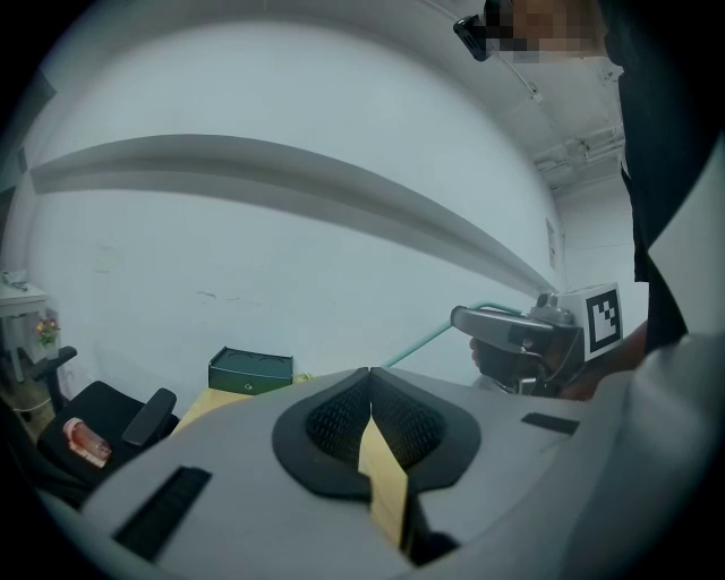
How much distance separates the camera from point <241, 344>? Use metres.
0.503 metres
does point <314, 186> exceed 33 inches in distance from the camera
no
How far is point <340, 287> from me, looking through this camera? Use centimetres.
64.3 centimetres
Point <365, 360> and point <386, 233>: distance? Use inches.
21.7 inches
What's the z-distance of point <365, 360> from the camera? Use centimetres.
67.7 centimetres
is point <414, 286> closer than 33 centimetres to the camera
no
